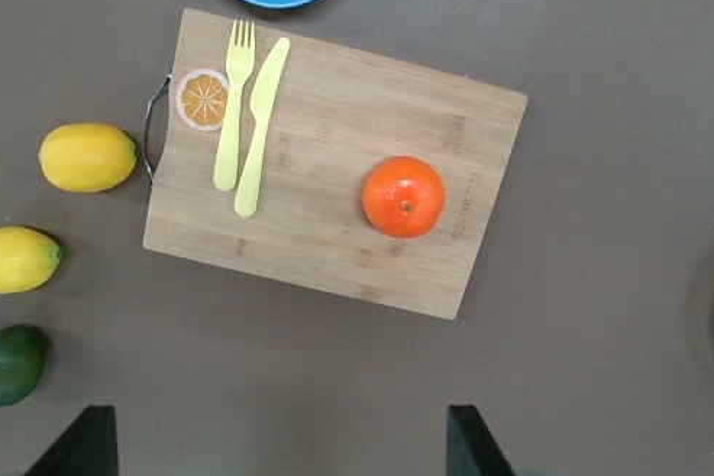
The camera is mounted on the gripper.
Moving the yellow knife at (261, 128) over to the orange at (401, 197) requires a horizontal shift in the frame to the right.
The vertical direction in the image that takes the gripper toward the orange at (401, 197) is up.
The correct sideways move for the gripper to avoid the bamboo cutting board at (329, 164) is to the left.
